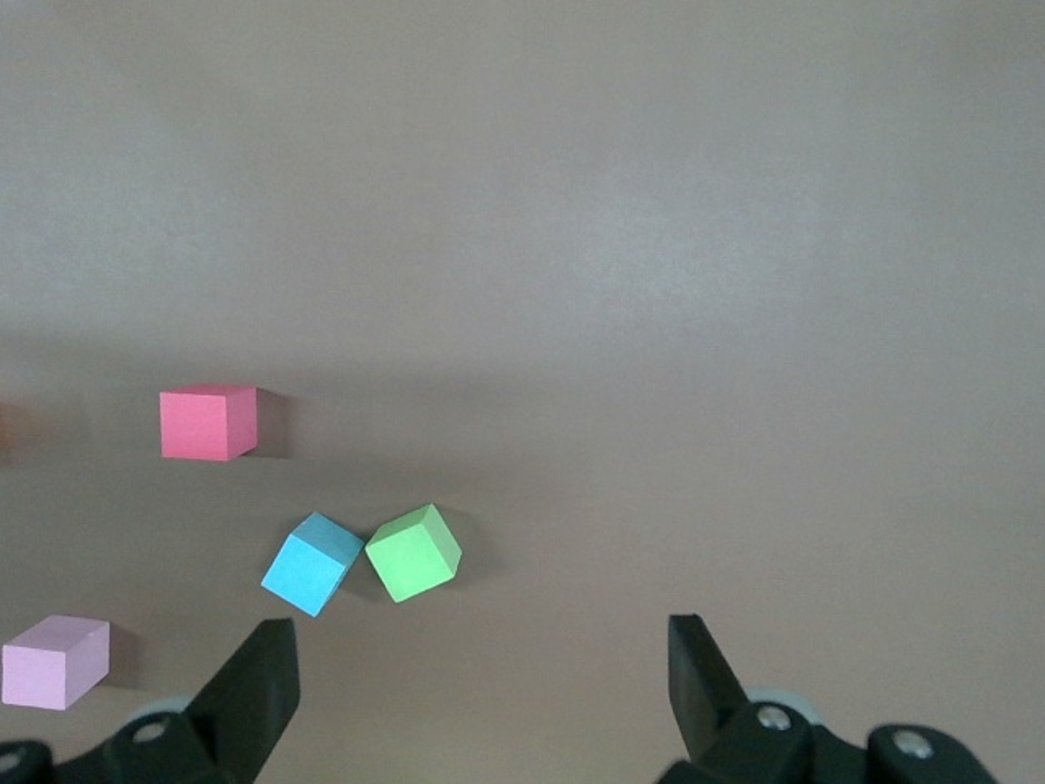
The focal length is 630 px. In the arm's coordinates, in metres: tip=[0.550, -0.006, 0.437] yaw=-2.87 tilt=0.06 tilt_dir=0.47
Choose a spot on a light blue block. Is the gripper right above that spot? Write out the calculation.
Light blue block: at (317, 554)
Spot straight below the gripper: (539, 398)
Offset right in the image ~ -0.198 m
Offset up in the image ~ -0.132 m
Image right, in the arm's axes = (cos(yaw), sin(yaw)) = (cos(-2.87), sin(-2.87)) = (-0.963, -0.268)
Image up, in the arm's axes = (-sin(yaw), cos(yaw)) = (0.268, -0.963)
Move = offset right * image right + offset up * image up = -0.198 * (-0.963, -0.268) + (-0.132) * (0.268, -0.963) = (0.155, 0.180) m
Target = tip + move = (0.550, -0.006) + (0.155, 0.180) = (0.705, 0.174) m
Length of the move = sqrt(0.155**2 + 0.180**2) = 0.238 m
Lined up (within 0.02 m)? 0.238 >= 0.02, so no
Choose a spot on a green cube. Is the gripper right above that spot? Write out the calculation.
Green cube: at (415, 554)
Spot straight below the gripper: (539, 398)
Offset right in the image ~ -0.110 m
Offset up in the image ~ -0.132 m
Image right, in the arm's axes = (cos(yaw), sin(yaw)) = (cos(-2.87), sin(-2.87)) = (-0.963, -0.268)
Image up, in the arm's axes = (-sin(yaw), cos(yaw)) = (0.268, -0.963)
Move = offset right * image right + offset up * image up = -0.110 * (-0.963, -0.268) + (-0.132) * (0.268, -0.963) = (0.071, 0.157) m
Target = tip + move = (0.550, -0.006) + (0.071, 0.157) = (0.621, 0.151) m
Length of the move = sqrt(0.071**2 + 0.157**2) = 0.172 m
Lined up (within 0.02 m)? 0.172 >= 0.02, so no
